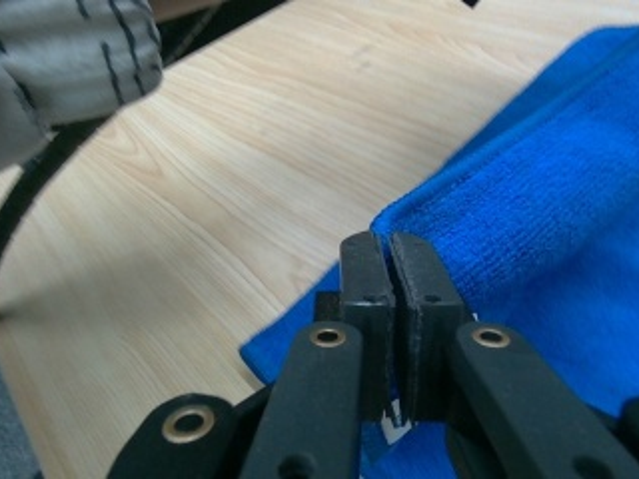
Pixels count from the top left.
| farther from camera (point (378, 306) vs point (628, 268)) | point (628, 268) |
| point (38, 218) vs point (630, 206) farther | point (38, 218) |
| straight-line distance point (586, 22) to point (628, 268) | 23.5 cm |
| point (276, 270) depth estimate | 22.3 cm |
